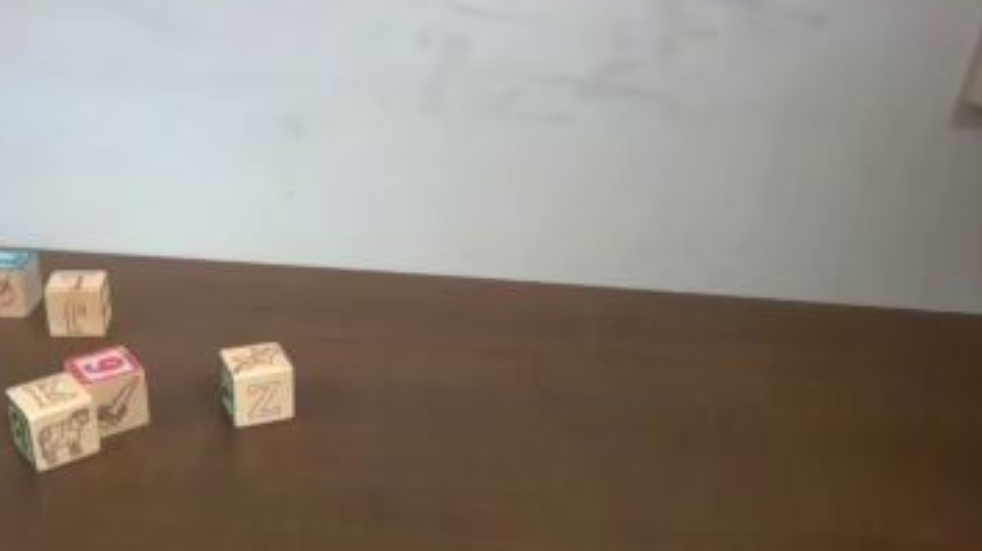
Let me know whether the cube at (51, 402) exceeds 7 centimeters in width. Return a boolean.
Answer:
False
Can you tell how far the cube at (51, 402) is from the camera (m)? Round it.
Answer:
0.41 meters
